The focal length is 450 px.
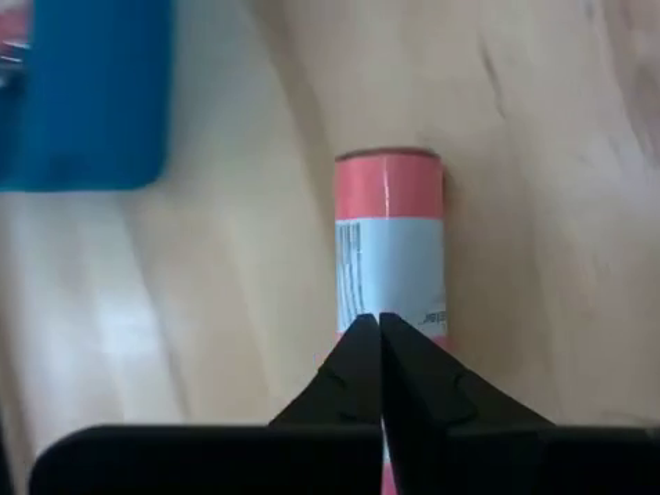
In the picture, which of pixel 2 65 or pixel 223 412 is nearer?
pixel 223 412

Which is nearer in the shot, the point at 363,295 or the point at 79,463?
the point at 79,463

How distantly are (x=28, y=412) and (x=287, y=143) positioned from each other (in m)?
0.21

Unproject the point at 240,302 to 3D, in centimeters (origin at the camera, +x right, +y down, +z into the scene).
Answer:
(-3.6, 2.2, 18.0)

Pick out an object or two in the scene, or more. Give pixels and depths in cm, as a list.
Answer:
- pink-and-white cylindrical tube (389, 241): 12.4 cm

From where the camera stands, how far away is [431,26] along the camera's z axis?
15.3 centimetres

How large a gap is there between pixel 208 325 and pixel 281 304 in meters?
0.04

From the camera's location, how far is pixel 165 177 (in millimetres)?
204

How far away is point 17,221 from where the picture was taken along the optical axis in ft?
0.81

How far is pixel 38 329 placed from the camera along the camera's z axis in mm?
241

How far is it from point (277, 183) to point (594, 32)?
11.6 cm

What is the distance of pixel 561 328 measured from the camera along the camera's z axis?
129mm

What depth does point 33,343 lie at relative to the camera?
9.56 inches

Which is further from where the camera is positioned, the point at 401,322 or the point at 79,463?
the point at 401,322

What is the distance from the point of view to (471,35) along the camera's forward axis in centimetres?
14.6

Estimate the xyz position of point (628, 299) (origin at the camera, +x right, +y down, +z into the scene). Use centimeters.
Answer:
(8.3, 1.4, 12.2)

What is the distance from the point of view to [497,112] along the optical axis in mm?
140

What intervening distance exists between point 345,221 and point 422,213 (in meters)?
0.02
